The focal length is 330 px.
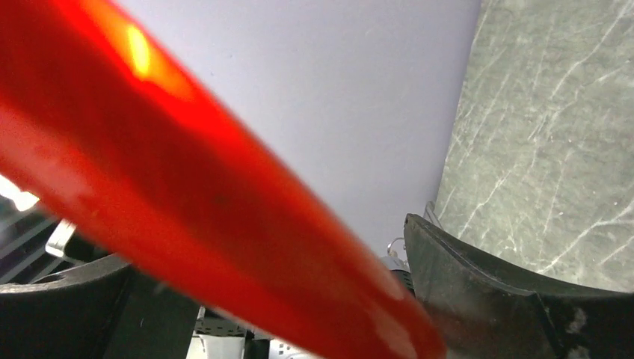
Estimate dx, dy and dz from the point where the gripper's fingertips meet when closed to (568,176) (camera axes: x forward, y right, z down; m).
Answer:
(0.182, 0.259, -0.020)

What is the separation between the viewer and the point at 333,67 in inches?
23.08

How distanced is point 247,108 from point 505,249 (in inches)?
19.37

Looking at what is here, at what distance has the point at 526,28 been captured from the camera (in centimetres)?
40.1

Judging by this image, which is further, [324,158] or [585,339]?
[324,158]

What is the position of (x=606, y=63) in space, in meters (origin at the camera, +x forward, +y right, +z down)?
(0.291, 0.257, -0.103)

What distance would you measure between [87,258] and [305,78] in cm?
46.6

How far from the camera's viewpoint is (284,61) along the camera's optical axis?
1.907 feet

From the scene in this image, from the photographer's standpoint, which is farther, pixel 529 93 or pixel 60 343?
pixel 529 93

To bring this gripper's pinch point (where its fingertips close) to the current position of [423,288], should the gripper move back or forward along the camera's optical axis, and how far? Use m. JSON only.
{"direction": "back", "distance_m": 0.031}

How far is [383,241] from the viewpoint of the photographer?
0.778 meters

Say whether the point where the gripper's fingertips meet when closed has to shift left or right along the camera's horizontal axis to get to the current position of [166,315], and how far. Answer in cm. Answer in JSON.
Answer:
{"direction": "left", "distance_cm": 4.3}

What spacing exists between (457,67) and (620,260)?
404 millimetres

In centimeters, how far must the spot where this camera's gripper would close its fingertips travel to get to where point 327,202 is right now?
57.7

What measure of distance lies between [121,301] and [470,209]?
546 mm

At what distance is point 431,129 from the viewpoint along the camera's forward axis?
63.6 cm

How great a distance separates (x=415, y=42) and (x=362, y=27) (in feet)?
0.316

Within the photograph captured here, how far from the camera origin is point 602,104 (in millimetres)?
294

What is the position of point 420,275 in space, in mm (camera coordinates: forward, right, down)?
(121, 37, 37)

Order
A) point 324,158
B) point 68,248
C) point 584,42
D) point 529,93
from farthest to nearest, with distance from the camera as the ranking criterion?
1. point 324,158
2. point 529,93
3. point 584,42
4. point 68,248

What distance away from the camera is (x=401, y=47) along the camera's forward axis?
1.861 ft

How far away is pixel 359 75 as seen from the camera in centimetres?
59.3

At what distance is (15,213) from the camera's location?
193.0 centimetres

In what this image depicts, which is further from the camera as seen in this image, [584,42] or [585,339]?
[584,42]

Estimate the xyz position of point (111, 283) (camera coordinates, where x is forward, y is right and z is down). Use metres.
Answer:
(0.074, -0.049, 0.024)

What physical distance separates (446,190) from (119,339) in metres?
0.631

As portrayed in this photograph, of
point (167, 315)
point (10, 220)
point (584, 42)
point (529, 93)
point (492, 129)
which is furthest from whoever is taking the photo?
point (10, 220)
